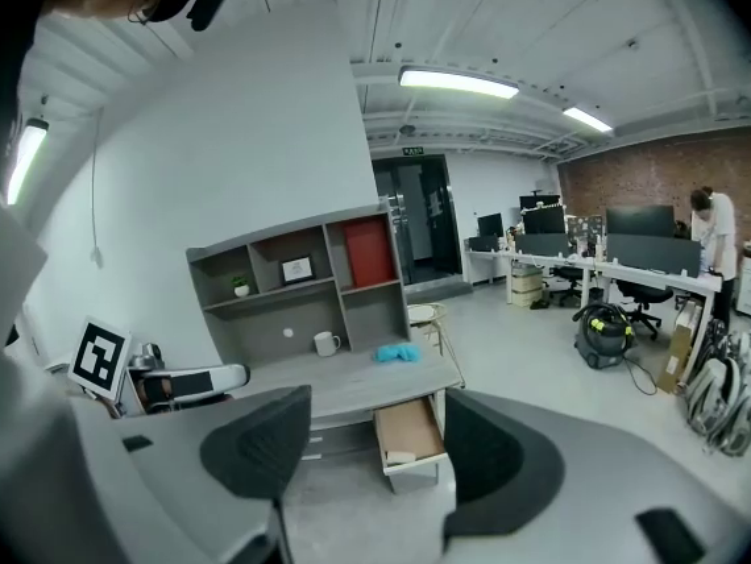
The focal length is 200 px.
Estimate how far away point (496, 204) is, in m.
3.46
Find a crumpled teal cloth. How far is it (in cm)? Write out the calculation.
Pixel: (397, 353)
Edges: (374, 352), (419, 352)
Span in the image = 419 − 374 = 45 px
True span ≈ 17.3 cm
Distance from the camera = focal length × true span / span in the image = 200 × 17.3 / 45 = 76.9 cm
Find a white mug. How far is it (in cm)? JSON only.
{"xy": [328, 341], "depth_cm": 86.8}
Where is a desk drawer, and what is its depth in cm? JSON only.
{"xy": [409, 434], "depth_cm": 57.1}
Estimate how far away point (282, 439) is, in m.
0.06
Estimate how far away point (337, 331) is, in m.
0.95
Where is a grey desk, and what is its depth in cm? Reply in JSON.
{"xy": [343, 384], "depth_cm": 65.6}
